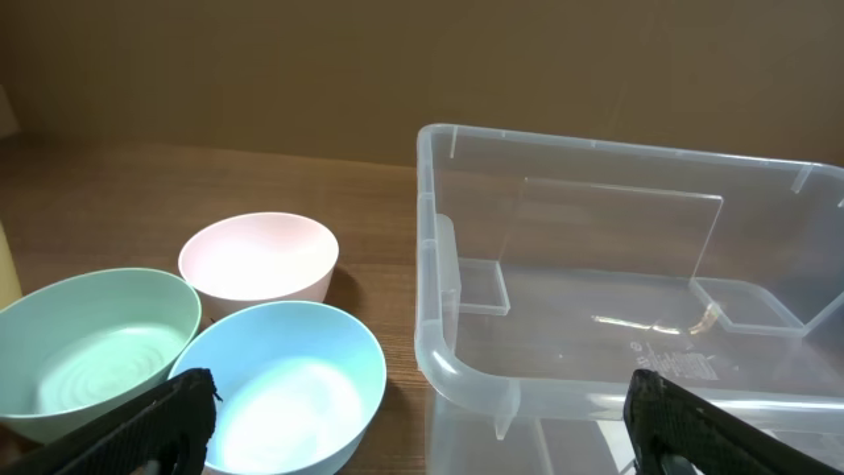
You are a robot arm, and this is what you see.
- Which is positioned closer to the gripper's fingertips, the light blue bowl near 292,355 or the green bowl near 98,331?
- the light blue bowl
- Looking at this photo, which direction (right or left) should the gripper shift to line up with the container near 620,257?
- right
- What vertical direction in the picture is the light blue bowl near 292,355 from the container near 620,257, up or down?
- down
